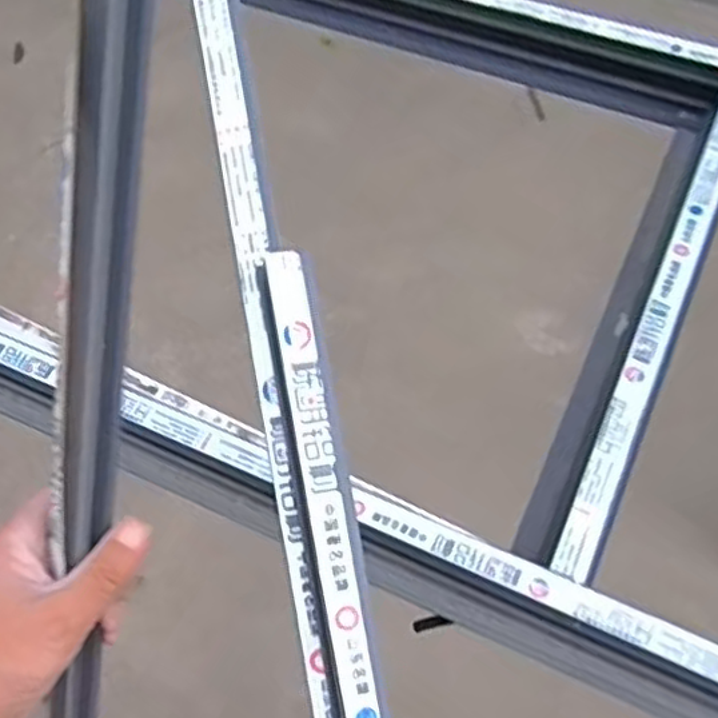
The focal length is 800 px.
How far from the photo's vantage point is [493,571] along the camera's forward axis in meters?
0.655

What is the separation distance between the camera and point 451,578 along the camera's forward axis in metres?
0.670

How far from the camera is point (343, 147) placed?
1.906 meters

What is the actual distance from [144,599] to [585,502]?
96.4cm

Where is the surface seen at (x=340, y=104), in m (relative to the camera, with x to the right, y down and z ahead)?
(-0.061, -0.536, 1.887)

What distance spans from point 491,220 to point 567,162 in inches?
6.86

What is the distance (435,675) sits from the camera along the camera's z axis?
1431 millimetres

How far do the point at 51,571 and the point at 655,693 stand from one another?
515 millimetres

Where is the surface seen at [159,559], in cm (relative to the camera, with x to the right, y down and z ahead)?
(-37.0, 37.5, 140.5)

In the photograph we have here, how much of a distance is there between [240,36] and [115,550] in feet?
0.983

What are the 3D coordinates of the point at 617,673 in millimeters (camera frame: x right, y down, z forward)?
(208, 264, 679)

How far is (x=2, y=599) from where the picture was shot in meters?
0.362

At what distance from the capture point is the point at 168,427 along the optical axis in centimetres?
69.1

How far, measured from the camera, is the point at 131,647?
138.9 centimetres

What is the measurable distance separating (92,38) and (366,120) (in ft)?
5.268

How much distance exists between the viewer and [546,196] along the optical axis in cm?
183.2

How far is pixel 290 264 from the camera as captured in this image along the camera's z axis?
0.440 meters
